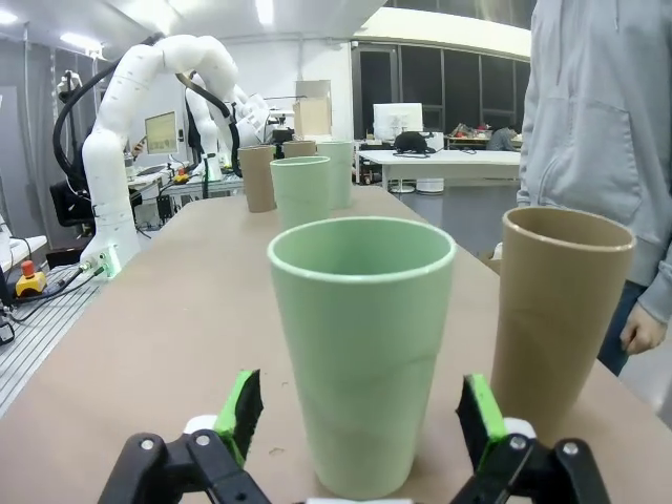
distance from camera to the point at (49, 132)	3.73 m
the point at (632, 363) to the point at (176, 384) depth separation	1.19 m
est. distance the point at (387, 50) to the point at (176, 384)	6.62 m
